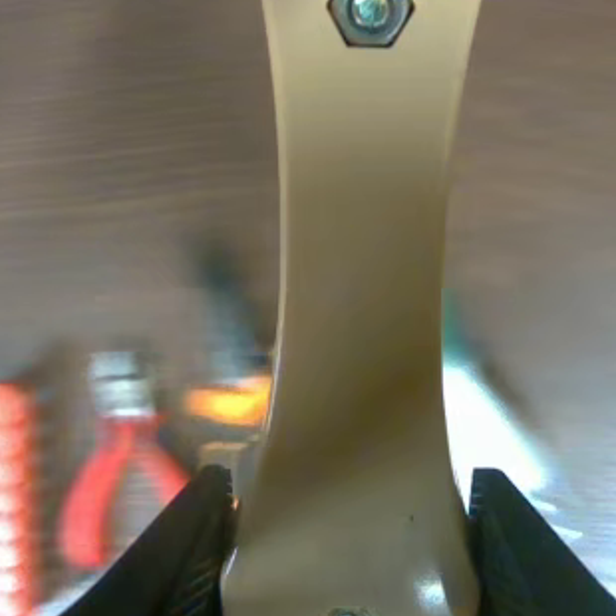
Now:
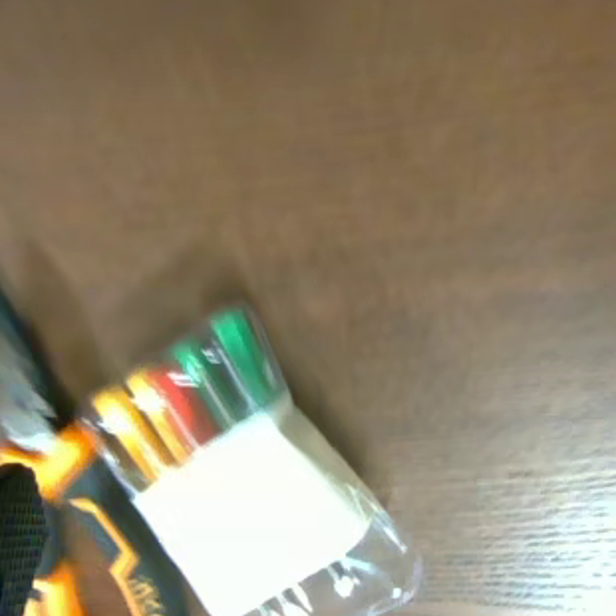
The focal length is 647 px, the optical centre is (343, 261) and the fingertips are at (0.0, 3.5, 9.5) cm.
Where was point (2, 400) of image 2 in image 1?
[212, 342]
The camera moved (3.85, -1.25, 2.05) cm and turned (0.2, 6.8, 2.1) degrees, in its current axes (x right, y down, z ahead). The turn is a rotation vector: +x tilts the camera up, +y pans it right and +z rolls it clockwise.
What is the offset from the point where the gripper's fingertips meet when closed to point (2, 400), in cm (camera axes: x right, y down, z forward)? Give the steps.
Same point in image 1: (212, 342)
Lens distortion: small
Without the rotation = (212, 342) rotated by (-0.2, -6.8, -2.1) degrees = (133, 353)
Disparity in x = 133 - 2 = 131 px
Pixels from centre = 133 - 343 = -210 px
Depth = (focal length * move right - pixels from centre * move ahead) / disparity = (647 * 3.85 - (-210) * 2.05) / 131 = (2490.95 - (-430.5)) / 131 = 2921.45 / 131 = 22.3 cm
Right of the camera = (x - centre x) * depth / focal length = (2 - 343) * 22.3 / 647 = -11.8 cm
Down from the camera = (y - centre y) * depth / focal length = (400 - 261) * 22.3 / 647 = 4.8 cm
From the fingertips = (right, down, depth) - fingertips = (-11.8, 4.8, 22.3) - (0.0, 3.5, 9.5) = (-11.8, 1.3, 12.8) cm
If I closed now, would that point be between the fingertips? no
